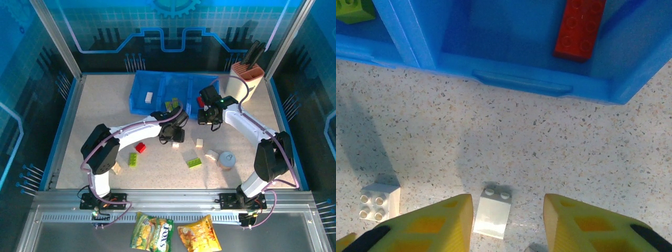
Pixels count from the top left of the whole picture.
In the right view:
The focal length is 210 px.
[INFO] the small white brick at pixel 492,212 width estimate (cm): 3.1
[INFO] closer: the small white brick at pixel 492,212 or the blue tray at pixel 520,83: blue tray
